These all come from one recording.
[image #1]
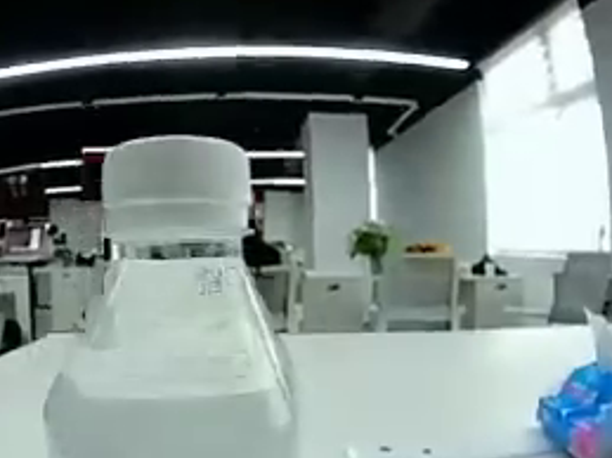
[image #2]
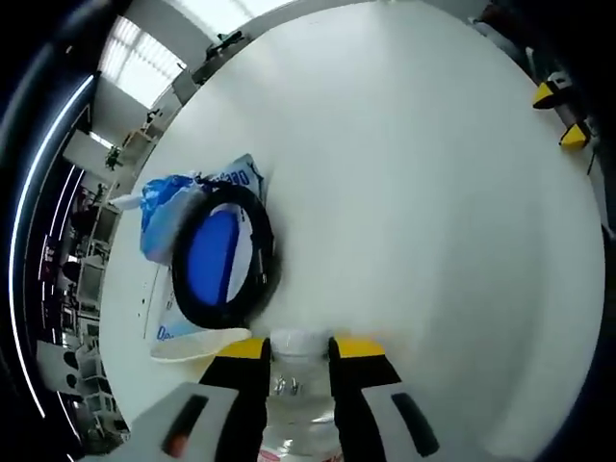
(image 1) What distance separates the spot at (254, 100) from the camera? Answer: 18.5 ft.
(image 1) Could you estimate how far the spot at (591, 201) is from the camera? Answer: 10.8 ft.
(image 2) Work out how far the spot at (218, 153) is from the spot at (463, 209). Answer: 1.0 ft.
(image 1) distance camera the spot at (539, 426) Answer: 1.3 ft.
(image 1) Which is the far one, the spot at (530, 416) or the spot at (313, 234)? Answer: The spot at (313, 234).
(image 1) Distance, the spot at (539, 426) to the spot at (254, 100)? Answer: 18.2 ft.
